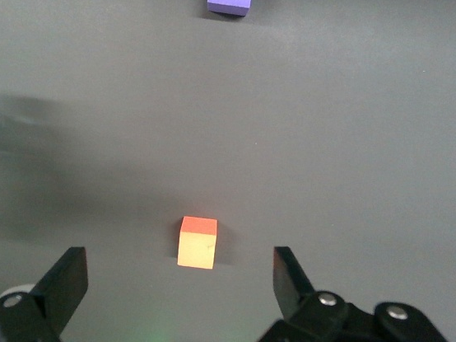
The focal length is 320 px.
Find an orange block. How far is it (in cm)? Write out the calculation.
Position in the image: (198, 243)
Edge pixels: (194, 267), (200, 217)
Apparent size = sqrt((200 - 194)^2 + (267 - 217)^2) = 50 px
Real size ≈ 8.2 cm
Depth = focal length * real size / apparent size = 320 * 8.2 / 50 = 52.5 cm
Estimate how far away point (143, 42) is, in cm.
52.3
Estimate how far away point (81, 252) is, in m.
0.15
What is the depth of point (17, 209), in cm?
60.0
